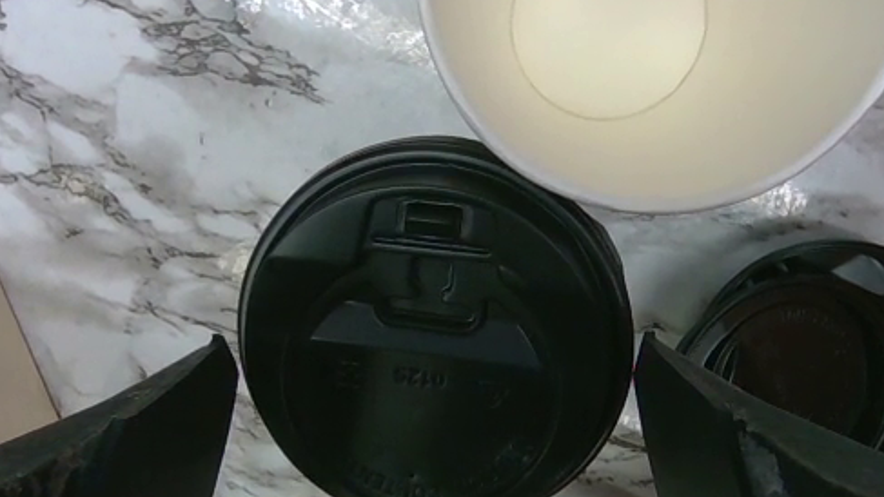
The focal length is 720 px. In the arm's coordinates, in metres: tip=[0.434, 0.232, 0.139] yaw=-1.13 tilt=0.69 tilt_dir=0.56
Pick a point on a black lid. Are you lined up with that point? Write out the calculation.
Black lid: at (436, 331)
Going straight down, the gripper lands at: (433, 360)
Gap right in the picture ≈ 0.001 m
Gap up in the picture ≈ 0.007 m
Picture right, in the arm's axes = (cos(yaw), sin(yaw)) = (cos(-1.13), sin(-1.13)) = (0.427, -0.904)
Picture up, in the arm's axes = (-sin(yaw), cos(yaw)) = (0.904, 0.427)
Move = gap right * picture right + gap up * picture up = 0.001 * (0.427, -0.904) + 0.007 * (0.904, 0.427) = (0.007, 0.002) m
New position = tip + move = (0.434, 0.232) + (0.007, 0.002) = (0.441, 0.234) m
Length of the move = sqrt(0.007^2 + 0.002^2) = 0.007 m
Lined up (within 0.02 m)? 0.007 < 0.02, so yes
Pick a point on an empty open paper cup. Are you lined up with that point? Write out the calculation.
Empty open paper cup: at (676, 9)
Going straight down, the gripper lands at: (433, 360)
Gap right in the picture ≈ 0.064 m
Gap up in the picture ≈ 0.085 m
Picture right, in the arm's axes = (cos(yaw), sin(yaw)) = (cos(-1.13), sin(-1.13)) = (0.427, -0.904)
Picture up, in the arm's axes = (-sin(yaw), cos(yaw)) = (0.904, 0.427)
Move = gap right * picture right + gap up * picture up = 0.064 * (0.427, -0.904) + 0.085 * (0.904, 0.427) = (0.104, -0.022) m
New position = tip + move = (0.434, 0.232) + (0.104, -0.022) = (0.538, 0.210) m
Length of the move = sqrt(0.104^2 + (-0.022)^2) = 0.106 m
Lined up (within 0.02 m)? 0.106 >= 0.02, so no
